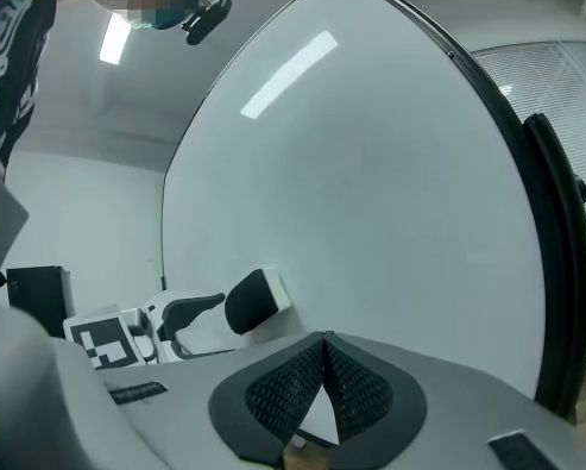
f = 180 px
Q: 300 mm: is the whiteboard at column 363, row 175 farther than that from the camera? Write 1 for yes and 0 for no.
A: 0
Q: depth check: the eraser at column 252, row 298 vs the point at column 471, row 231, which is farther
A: the eraser at column 252, row 298
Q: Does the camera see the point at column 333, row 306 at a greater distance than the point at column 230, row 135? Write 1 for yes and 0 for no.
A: 0
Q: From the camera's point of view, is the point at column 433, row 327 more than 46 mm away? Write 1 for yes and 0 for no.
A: 1
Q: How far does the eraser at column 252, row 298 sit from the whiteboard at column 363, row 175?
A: 170 mm
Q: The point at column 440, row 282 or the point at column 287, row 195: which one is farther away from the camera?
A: the point at column 287, row 195
